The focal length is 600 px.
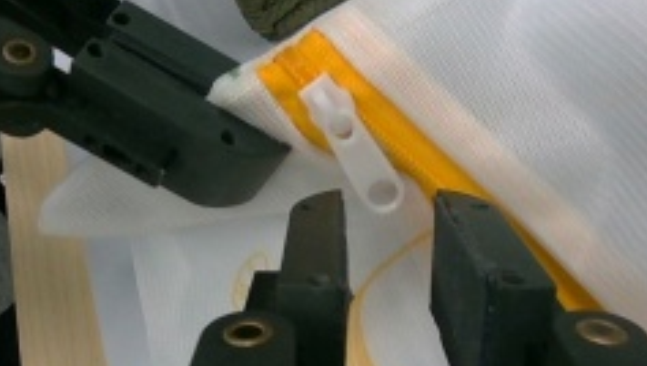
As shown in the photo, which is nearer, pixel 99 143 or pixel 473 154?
pixel 99 143

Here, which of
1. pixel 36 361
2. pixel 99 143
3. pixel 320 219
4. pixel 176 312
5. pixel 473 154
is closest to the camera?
pixel 320 219

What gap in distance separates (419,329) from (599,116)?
2.55 inches

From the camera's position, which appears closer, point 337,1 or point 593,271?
point 593,271

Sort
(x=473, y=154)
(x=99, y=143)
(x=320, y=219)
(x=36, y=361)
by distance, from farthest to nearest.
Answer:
(x=36, y=361), (x=473, y=154), (x=99, y=143), (x=320, y=219)

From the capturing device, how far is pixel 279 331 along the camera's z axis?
6.7 cm

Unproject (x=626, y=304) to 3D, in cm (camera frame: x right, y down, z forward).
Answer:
(6.3, 2.5, 12.1)

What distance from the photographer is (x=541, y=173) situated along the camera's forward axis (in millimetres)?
131

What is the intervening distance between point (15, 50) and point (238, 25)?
0.13 m

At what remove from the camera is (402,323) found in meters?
0.14

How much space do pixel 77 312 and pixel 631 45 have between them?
0.19m

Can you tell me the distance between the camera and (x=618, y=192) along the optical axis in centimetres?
12.7

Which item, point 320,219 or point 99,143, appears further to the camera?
point 99,143

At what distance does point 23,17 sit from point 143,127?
42 millimetres

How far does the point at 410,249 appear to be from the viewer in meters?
0.14

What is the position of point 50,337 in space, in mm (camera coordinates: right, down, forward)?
(-93, 53, 203)

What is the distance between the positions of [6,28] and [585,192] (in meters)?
0.12

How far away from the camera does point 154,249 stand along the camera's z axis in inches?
7.36

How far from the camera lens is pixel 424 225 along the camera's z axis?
14.1 cm

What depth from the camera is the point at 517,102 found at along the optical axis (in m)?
0.14

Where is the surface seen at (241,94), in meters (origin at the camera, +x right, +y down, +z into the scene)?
(-0.016, -0.018, 0.121)

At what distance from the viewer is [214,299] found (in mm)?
170

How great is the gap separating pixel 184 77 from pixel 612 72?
0.10m
